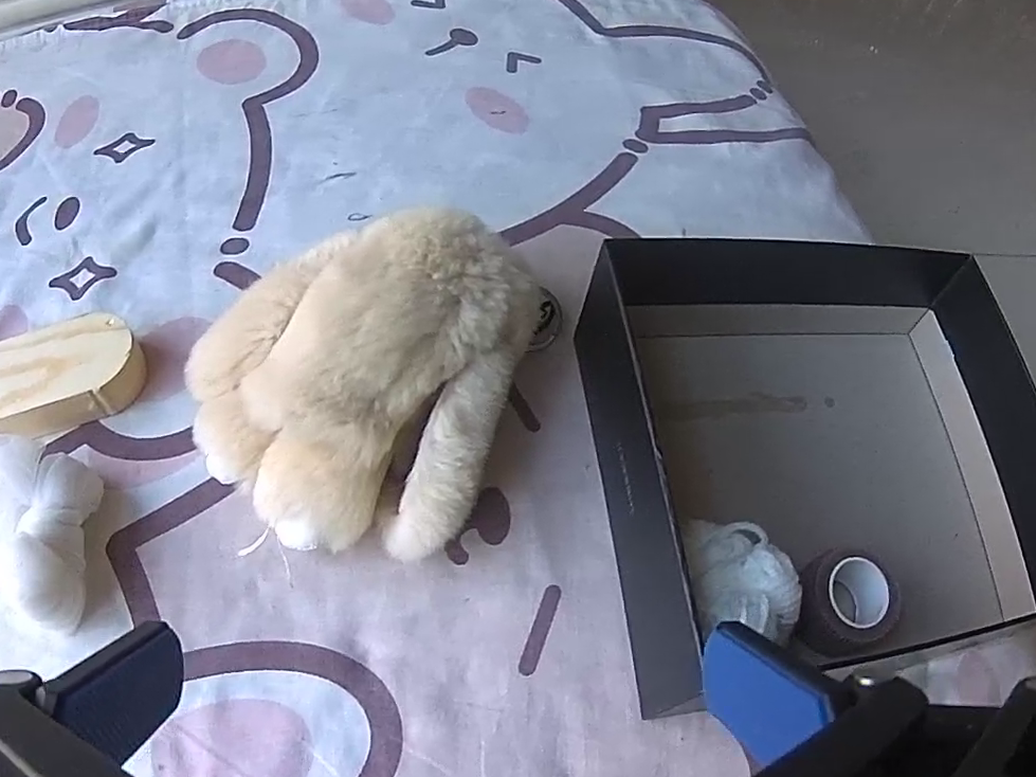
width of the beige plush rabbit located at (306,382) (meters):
0.142
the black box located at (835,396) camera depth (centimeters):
35.4
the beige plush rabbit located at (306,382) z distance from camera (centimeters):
27.7
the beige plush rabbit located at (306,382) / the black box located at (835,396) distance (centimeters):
25.2
